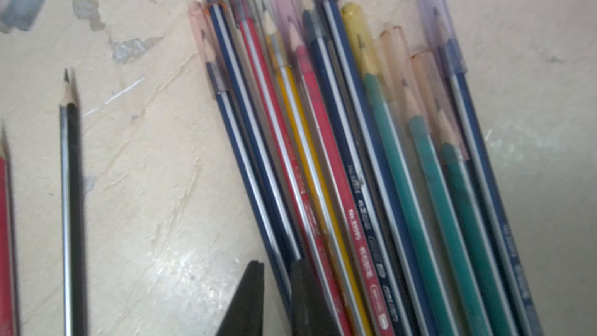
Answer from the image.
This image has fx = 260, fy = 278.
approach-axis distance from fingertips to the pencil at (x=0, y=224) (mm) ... 30
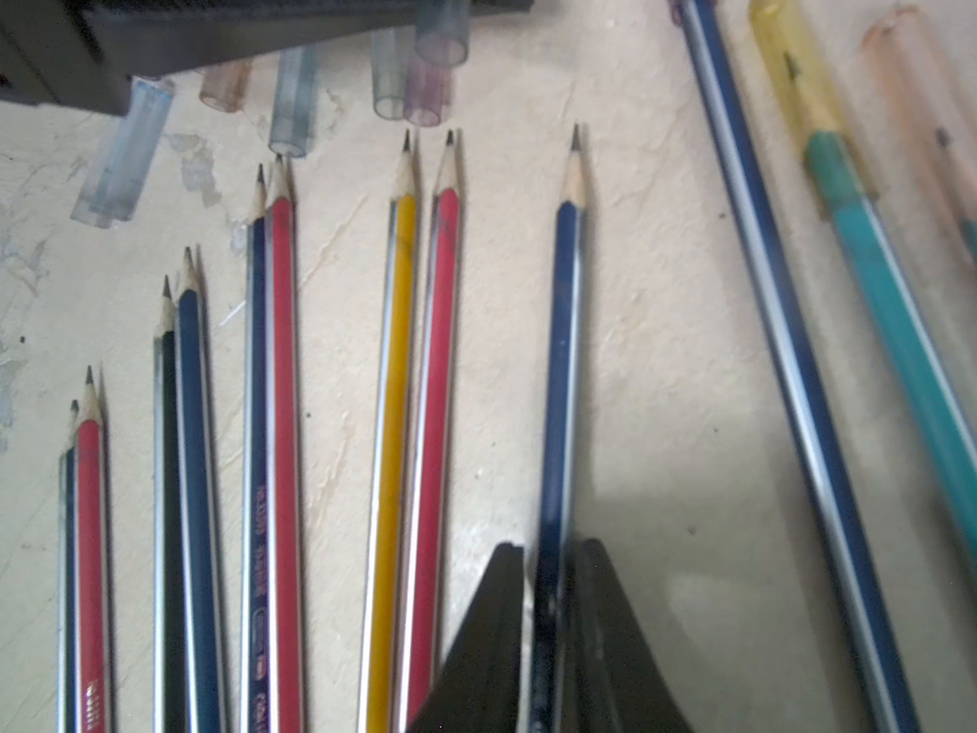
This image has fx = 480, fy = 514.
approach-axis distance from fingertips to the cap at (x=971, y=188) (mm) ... 23
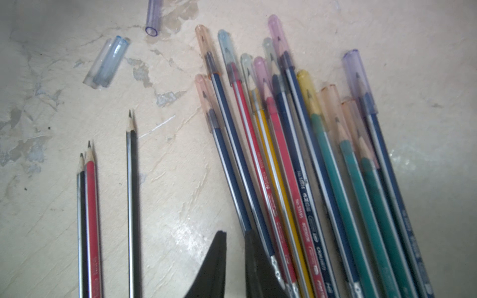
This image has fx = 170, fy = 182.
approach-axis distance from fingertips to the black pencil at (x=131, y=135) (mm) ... 67
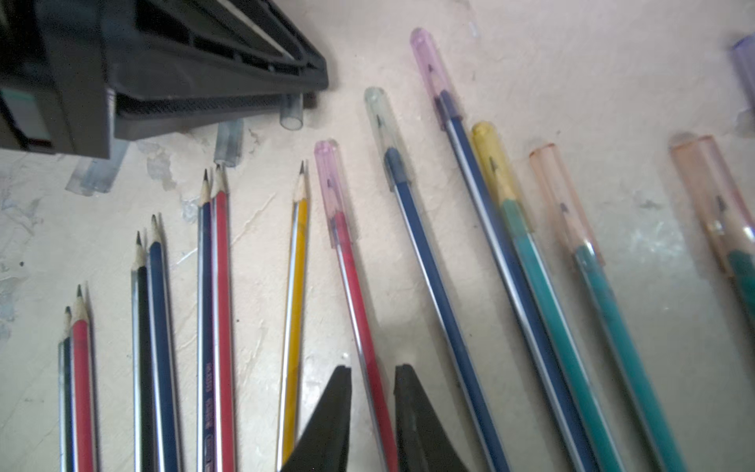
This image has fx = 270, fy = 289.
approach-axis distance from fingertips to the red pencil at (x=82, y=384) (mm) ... 23
